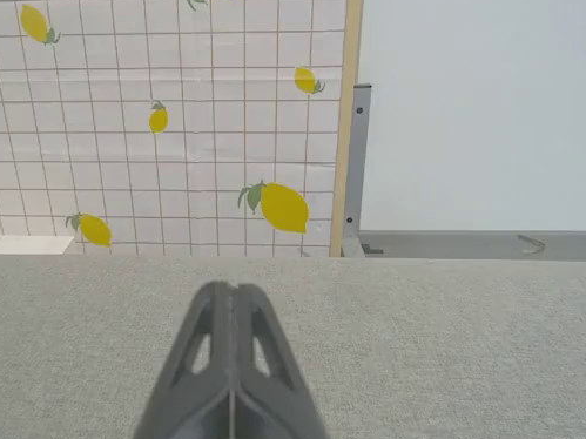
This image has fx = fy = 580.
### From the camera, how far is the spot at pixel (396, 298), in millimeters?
426 millimeters.

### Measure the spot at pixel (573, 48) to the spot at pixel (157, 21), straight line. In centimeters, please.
That's roughly 70.9 centimeters.

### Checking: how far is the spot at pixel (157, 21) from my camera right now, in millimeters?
Maybe 853 millimeters.

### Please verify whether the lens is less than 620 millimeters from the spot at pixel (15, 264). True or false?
true

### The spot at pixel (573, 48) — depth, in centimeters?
Around 106.9 centimeters.

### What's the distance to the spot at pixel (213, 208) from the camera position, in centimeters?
Approximately 97.4 centimeters.

